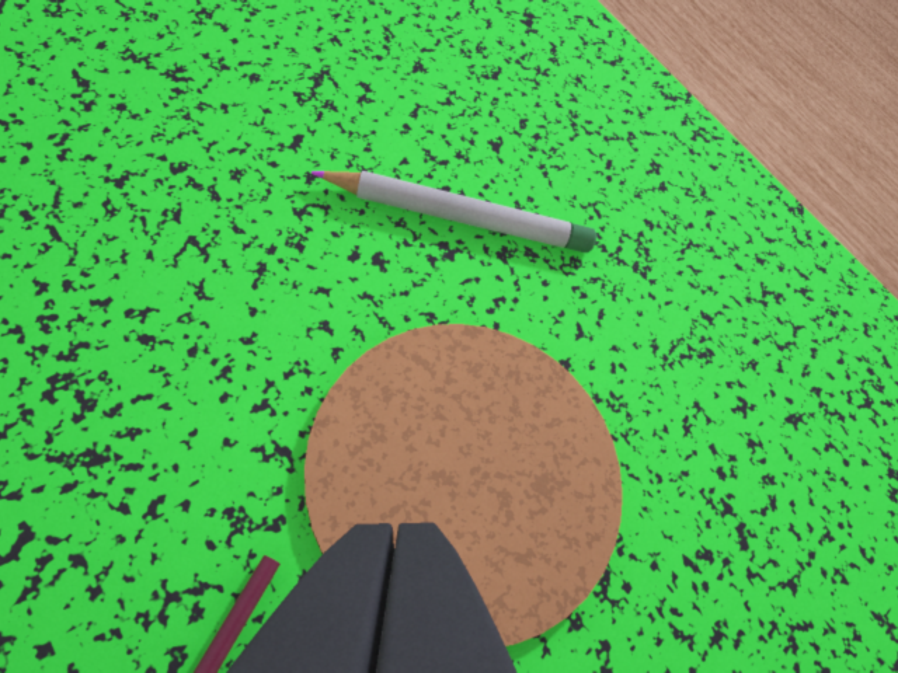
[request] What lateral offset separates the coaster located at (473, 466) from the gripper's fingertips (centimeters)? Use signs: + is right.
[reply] 1.8
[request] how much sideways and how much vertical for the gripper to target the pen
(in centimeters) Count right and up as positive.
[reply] (1.6, 4.0)
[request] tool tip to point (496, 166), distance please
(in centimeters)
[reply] 17.0
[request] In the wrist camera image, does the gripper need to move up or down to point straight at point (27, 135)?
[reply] up
